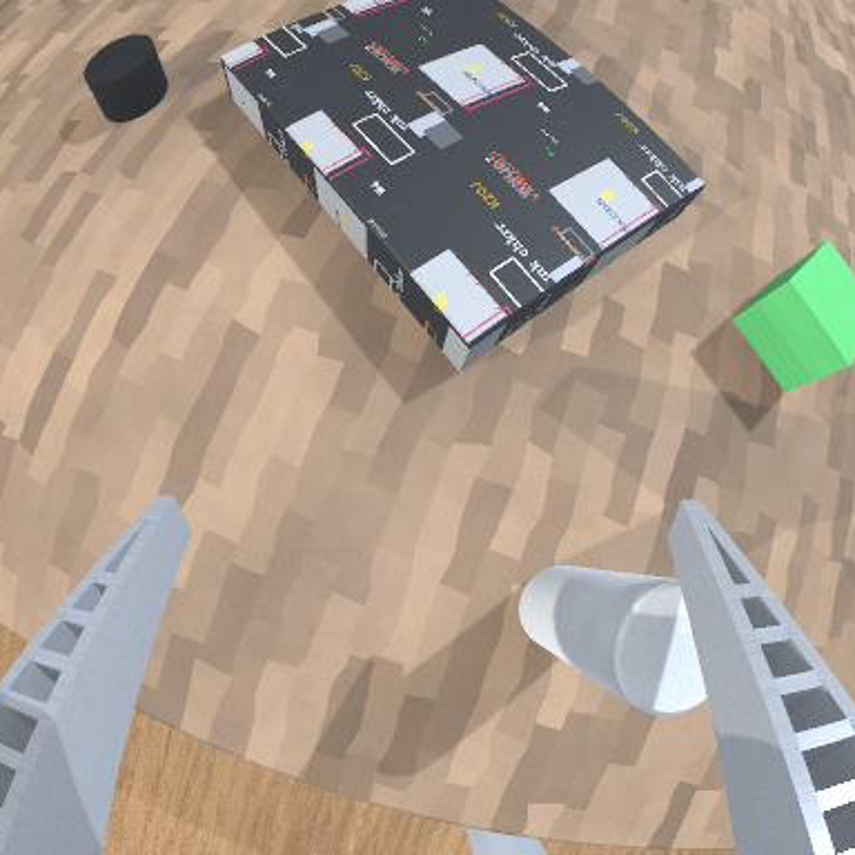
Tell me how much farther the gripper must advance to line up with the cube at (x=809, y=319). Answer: 9.0 centimeters
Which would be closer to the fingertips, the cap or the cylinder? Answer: the cylinder
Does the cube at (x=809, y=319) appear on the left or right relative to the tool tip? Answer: right
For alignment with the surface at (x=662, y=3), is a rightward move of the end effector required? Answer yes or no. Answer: yes
